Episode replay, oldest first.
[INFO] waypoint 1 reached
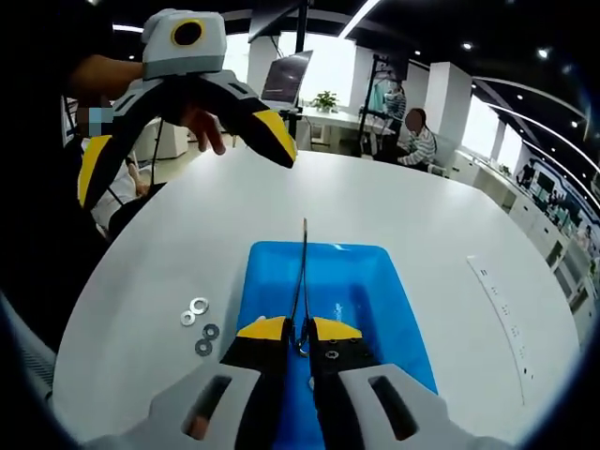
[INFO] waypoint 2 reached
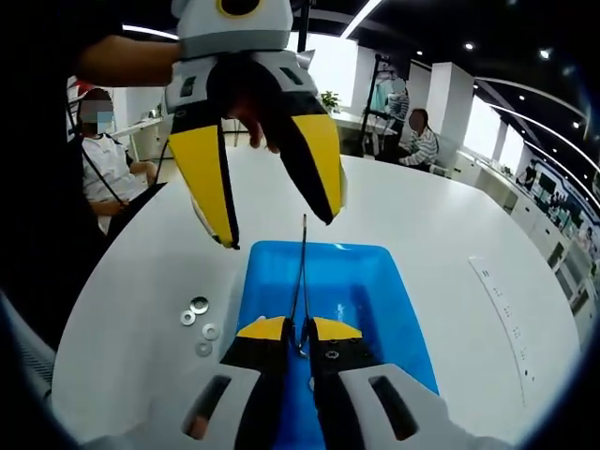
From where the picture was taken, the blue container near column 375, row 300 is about 0.17 m away.
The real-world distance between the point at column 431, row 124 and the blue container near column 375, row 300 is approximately 4.33 m.
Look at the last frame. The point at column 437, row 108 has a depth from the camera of 2.65 m.
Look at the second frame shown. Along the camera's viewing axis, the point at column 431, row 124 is 2.91 m out.
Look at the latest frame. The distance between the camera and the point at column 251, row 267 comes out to 0.14 m.
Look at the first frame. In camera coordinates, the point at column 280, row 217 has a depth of 0.29 m.
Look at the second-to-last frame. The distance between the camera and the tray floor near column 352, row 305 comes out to 0.18 m.
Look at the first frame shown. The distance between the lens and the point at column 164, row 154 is 2.53 m.
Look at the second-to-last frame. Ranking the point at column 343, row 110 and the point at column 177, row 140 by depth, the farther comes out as the point at column 343, row 110.
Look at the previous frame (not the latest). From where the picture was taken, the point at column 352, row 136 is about 2.32 m away.
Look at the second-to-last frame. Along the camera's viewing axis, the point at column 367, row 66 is 2.87 m out.
